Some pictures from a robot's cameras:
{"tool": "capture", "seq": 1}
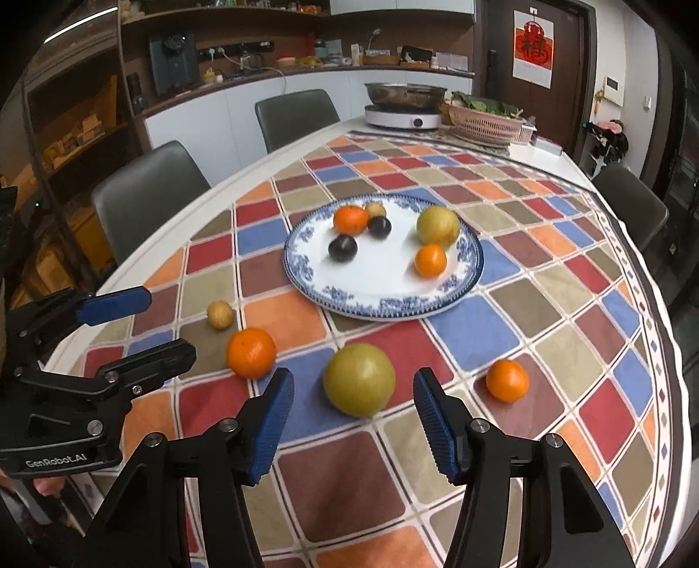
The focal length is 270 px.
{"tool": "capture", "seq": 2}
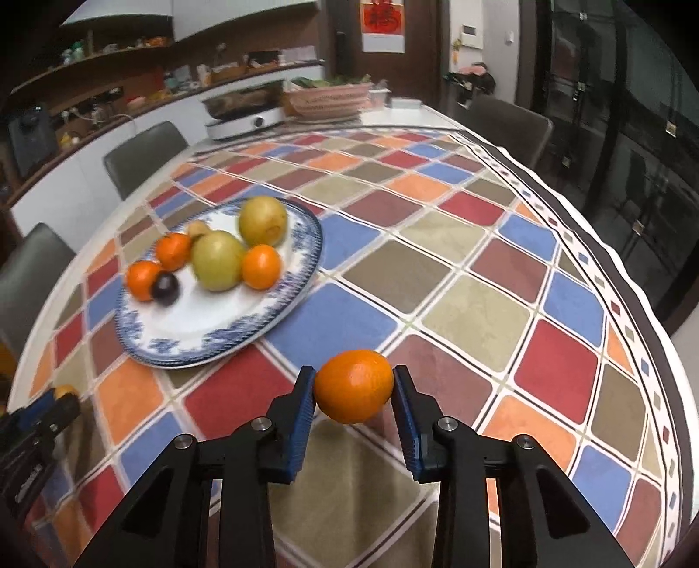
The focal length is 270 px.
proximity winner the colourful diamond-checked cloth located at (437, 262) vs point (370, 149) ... the colourful diamond-checked cloth located at (437, 262)
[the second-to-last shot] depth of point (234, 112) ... 86 centimeters
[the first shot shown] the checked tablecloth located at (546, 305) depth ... 23 centimeters
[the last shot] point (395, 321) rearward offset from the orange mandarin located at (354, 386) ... 8 centimeters
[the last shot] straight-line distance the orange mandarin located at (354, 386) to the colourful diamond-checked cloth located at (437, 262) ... 15 centimeters
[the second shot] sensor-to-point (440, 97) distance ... 164 centimeters
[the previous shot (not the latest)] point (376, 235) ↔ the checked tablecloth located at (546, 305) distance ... 20 centimeters
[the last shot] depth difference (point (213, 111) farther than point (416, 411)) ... 47 centimeters
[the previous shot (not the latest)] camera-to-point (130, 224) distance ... 56 centimeters
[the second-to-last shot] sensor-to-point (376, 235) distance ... 30 centimeters
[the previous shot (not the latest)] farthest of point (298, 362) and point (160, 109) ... point (160, 109)
